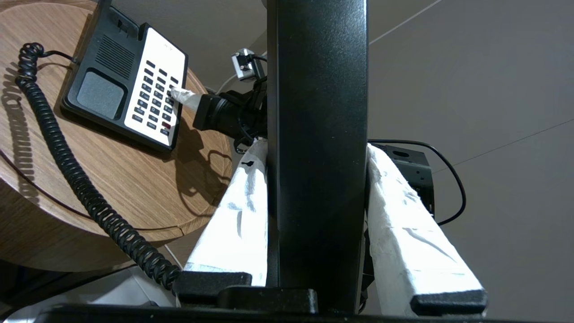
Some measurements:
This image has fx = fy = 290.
### The spot at pixel 515,227 and the spot at pixel 22,98: which one is nearer to the camera?
the spot at pixel 22,98

### Compute the depth of the spot at pixel 430,62 in camera coordinates.
960 millimeters

### The spot at pixel 398,76: more than 500 millimeters from the lens or not? Write 1 for yes and 0 for no.
1

### distance from the spot at pixel 454,79 to the spot at pixel 350,188?
991 millimeters

### What's the distance to the spot at pixel 350,188 from the camera position?
118 millimeters

### What's the depth to the spot at pixel 537,234?
800 millimeters

### How far is the spot at pixel 454,79 from me, looking through this camera?
922 millimeters

### Give an estimate of the distance between the spot at pixel 398,76 and the spot at pixel 537,234.
627 millimeters

